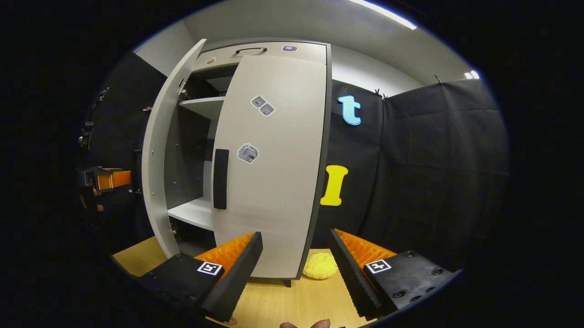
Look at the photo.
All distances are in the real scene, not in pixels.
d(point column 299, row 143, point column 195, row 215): 44.1 cm
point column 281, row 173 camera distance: 32.0 cm
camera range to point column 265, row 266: 33.6 cm
